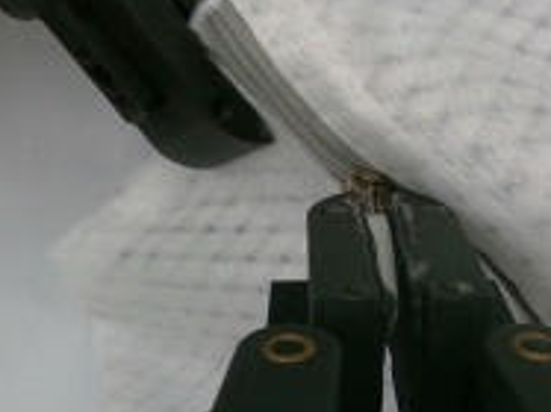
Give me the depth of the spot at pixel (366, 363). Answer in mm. 74
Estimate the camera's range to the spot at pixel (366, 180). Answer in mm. 99
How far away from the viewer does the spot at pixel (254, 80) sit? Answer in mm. 101
